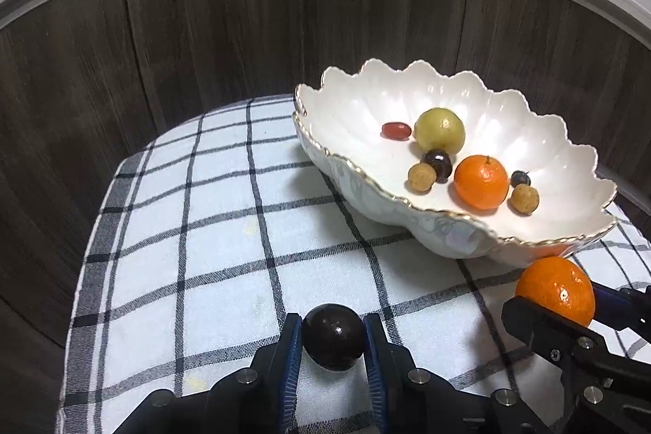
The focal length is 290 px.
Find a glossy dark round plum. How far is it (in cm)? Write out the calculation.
Location: (332, 342)
Edges: (307, 313), (359, 358)
Size in pixels = √((359 - 307)² + (358 - 313)²) = 69 px
Actual size ≈ 2.7 cm
Depth = focal length × actual size / size in pixels = 290 × 2.7 / 69 = 11.3 cm
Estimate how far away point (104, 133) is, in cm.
31.3
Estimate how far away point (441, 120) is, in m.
0.221
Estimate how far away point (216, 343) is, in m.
0.144
